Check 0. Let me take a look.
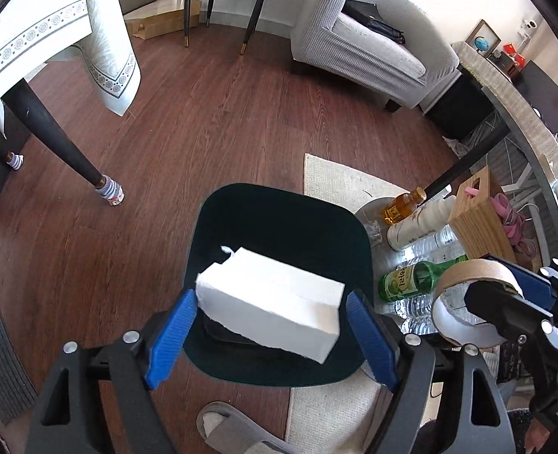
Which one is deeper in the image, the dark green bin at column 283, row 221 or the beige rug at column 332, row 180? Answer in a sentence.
The beige rug is further.
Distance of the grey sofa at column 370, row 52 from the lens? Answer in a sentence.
It's roughly 27.2in from the lens.
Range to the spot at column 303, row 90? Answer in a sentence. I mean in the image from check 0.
Its depth is about 34.5in.
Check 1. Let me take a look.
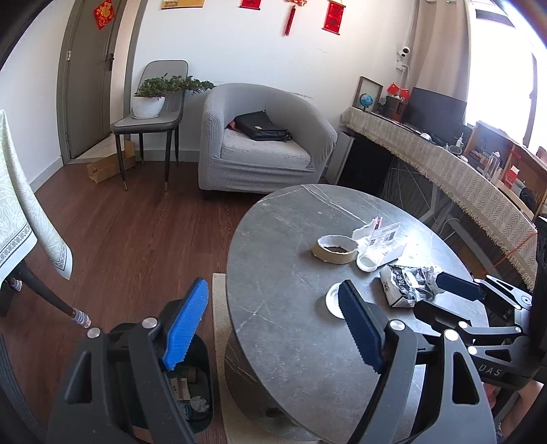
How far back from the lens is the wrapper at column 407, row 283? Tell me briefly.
Somewhere near 8.3in.
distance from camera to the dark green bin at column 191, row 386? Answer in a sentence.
I'd estimate 17.7in.
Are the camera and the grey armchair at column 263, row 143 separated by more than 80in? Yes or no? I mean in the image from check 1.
No
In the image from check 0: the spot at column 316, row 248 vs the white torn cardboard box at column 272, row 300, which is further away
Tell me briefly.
The spot at column 316, row 248, by depth.
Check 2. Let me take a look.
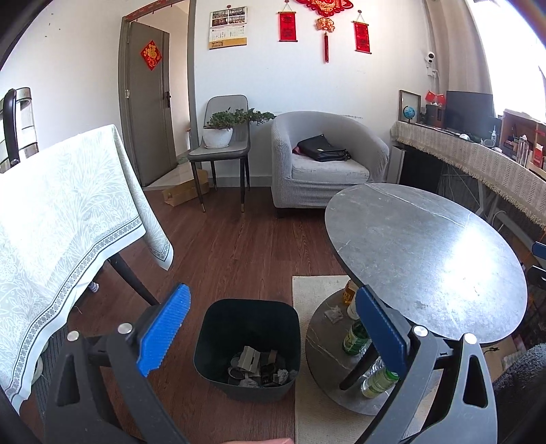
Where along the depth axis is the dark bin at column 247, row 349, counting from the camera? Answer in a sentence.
Its depth is about 21.5in.
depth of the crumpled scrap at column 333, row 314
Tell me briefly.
Roughly 23.8in.
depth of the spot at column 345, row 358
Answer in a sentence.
The depth is 18.5in.
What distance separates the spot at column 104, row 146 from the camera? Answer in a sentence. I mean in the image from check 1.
The spot at column 104, row 146 sits about 63.2in away.
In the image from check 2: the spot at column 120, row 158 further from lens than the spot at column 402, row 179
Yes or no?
No
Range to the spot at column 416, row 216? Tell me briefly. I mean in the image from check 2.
14.0in or so.
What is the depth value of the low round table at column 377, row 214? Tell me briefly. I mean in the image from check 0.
Approximately 20.5in.
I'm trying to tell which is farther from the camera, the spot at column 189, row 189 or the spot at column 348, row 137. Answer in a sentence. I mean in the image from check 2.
It would be the spot at column 189, row 189.
